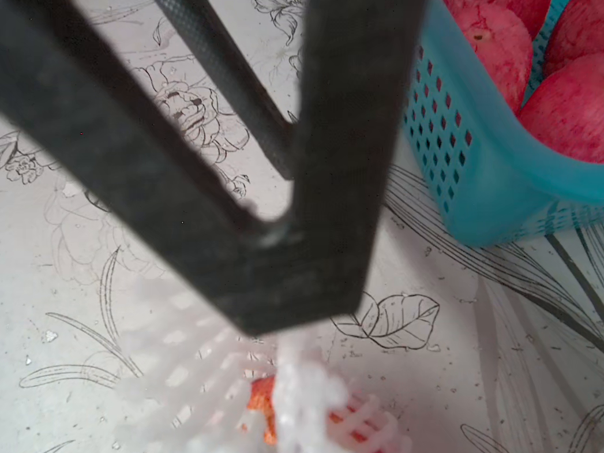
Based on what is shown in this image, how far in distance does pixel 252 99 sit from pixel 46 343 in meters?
0.166

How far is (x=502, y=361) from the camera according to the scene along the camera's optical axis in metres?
0.199

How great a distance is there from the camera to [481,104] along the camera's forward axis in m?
0.137

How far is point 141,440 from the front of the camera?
16.8cm

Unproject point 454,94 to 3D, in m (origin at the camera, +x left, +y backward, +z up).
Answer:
(-0.054, -0.146, 0.044)

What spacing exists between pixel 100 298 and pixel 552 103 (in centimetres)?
25.1

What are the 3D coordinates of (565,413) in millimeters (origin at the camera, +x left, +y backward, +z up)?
(-126, -189, -84)

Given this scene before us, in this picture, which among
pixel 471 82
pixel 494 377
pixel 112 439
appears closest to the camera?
pixel 471 82

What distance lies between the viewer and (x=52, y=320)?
19.5cm

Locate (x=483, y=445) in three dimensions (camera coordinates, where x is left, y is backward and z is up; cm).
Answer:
(-8.3, -17.9, -9.5)

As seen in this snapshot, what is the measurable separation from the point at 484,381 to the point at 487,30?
0.172m

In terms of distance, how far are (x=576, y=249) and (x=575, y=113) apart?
3.08 inches

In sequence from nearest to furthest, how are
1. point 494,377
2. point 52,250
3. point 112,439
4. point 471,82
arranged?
point 471,82, point 112,439, point 494,377, point 52,250

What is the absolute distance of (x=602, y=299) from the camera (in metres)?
0.219

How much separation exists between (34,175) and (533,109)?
293 millimetres

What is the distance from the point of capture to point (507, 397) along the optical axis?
0.191m

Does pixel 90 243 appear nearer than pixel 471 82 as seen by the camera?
No

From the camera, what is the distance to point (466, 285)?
0.717 feet

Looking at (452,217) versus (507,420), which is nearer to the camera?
(507,420)

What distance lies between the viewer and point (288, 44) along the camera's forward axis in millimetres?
312

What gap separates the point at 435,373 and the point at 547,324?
0.223 ft

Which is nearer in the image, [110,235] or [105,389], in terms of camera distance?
[105,389]

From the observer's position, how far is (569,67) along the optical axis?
20.7 cm
